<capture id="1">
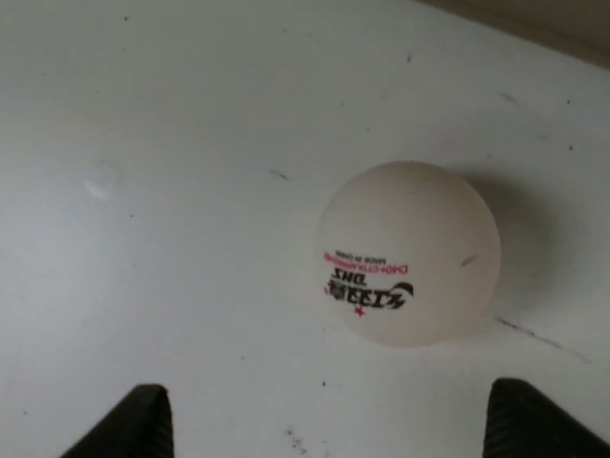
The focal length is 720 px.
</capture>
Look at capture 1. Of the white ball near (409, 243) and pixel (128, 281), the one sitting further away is pixel (128, 281).
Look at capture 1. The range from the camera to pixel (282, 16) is 0.186 metres.
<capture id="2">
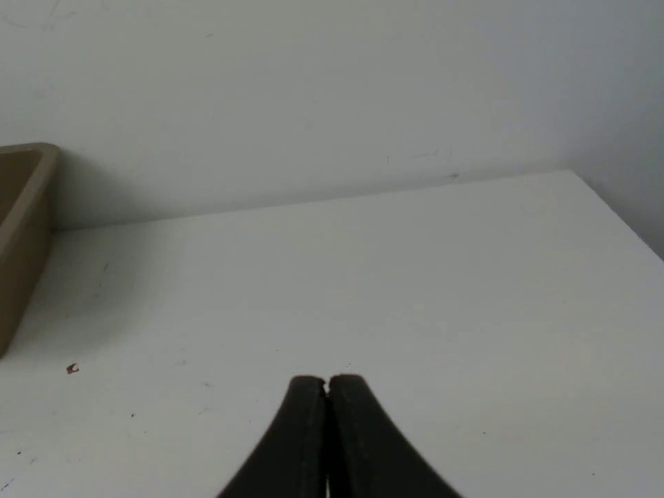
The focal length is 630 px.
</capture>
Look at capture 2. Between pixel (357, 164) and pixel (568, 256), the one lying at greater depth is pixel (357, 164).
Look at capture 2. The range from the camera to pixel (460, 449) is 0.337 metres.
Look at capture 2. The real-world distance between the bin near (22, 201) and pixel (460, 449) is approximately 0.343 metres.
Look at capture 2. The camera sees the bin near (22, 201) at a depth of 0.448 metres.
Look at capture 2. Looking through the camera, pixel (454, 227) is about 0.537 metres away.
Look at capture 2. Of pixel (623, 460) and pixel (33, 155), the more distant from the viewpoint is pixel (33, 155).
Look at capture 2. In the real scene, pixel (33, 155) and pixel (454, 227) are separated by 0.361 metres, point to point.
